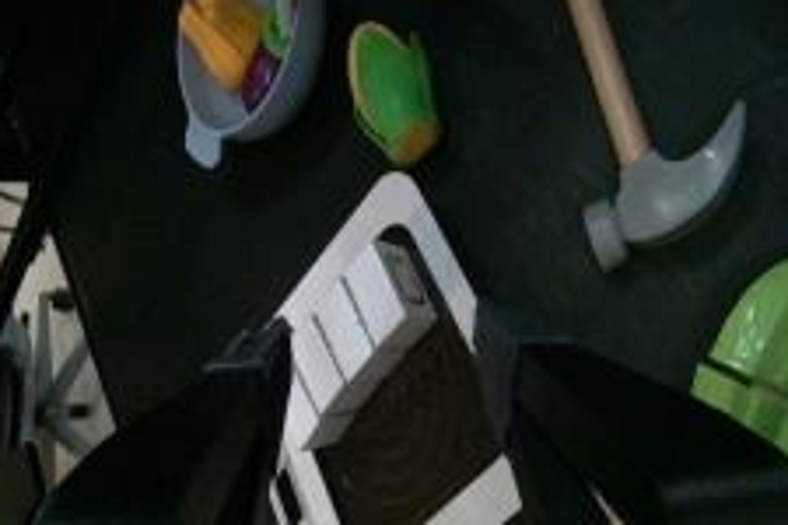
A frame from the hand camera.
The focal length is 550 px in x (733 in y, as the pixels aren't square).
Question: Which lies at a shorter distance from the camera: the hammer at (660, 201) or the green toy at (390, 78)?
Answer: It's the hammer.

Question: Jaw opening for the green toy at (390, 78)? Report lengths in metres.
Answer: About 0.043 metres, judging by the image.

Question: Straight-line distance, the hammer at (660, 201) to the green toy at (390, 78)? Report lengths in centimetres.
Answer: It comes to 14.8 centimetres.

